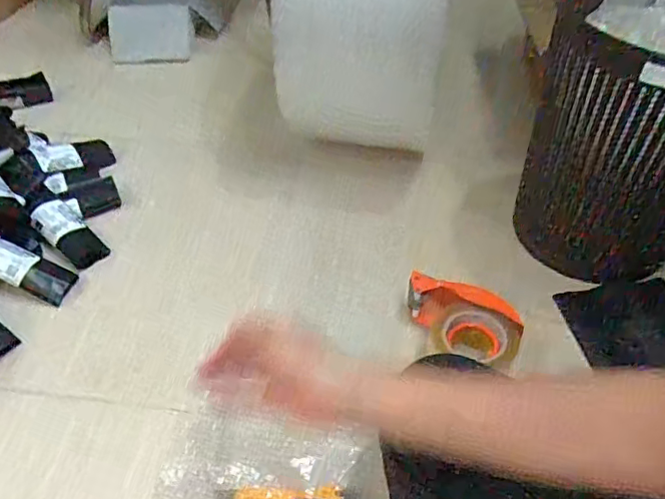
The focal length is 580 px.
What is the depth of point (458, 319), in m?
0.76
